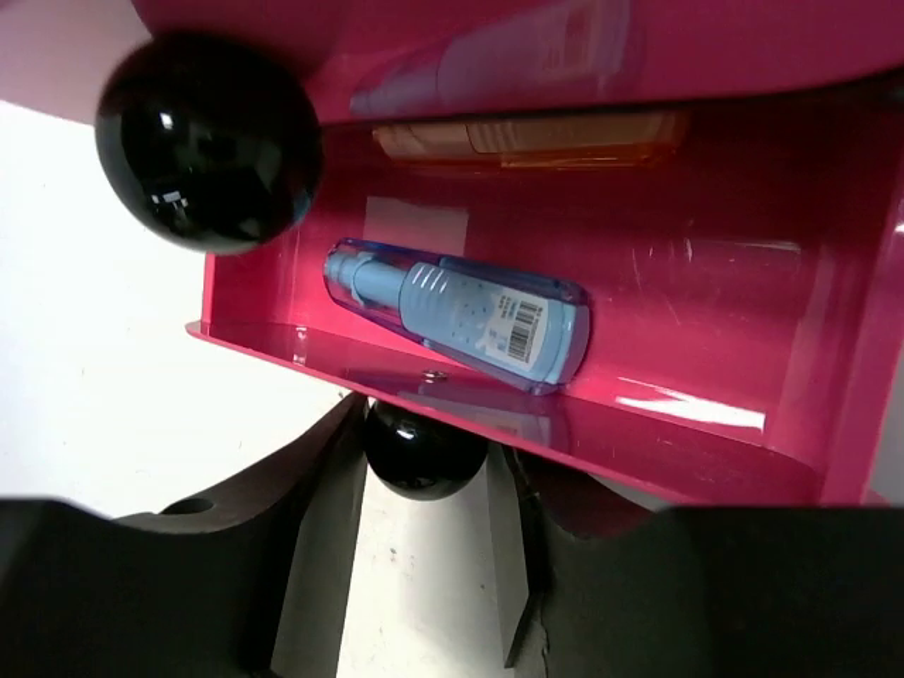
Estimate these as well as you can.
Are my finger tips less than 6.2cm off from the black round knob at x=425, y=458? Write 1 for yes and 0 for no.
1
